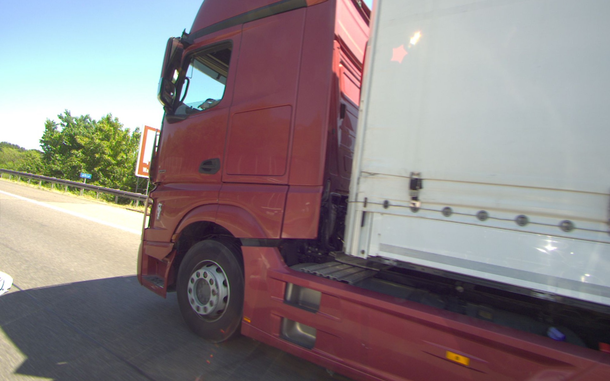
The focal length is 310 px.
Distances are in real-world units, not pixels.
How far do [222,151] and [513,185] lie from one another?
2.44 metres

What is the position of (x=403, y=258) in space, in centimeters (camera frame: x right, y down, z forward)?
(117, 69, 381)

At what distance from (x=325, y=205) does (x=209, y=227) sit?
1.35 m

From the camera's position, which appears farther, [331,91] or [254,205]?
[254,205]

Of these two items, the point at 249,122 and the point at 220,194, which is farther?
the point at 220,194

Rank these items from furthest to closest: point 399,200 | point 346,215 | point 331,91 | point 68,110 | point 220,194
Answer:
1. point 68,110
2. point 220,194
3. point 331,91
4. point 346,215
5. point 399,200

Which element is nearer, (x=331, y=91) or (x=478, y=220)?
(x=478, y=220)

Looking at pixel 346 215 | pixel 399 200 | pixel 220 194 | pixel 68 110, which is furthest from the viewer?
pixel 68 110

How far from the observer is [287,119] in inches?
105

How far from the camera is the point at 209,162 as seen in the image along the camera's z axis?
3153mm

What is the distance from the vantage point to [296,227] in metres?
2.55

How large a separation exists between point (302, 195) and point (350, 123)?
673 millimetres

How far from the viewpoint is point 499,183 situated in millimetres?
1821

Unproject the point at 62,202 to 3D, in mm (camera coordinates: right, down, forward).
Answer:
(-10798, 136, 13851)

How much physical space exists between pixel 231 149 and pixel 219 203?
517 mm

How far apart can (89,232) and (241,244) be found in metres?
7.25

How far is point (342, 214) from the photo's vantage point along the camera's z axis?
2335 mm

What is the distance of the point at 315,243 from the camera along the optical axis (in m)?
2.43

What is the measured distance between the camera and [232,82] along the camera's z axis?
9.30ft

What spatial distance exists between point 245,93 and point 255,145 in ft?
2.19

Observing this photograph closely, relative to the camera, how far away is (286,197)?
266 cm

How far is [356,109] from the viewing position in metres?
2.35

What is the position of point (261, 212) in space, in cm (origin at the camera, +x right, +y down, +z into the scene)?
(-39, 11, 275)
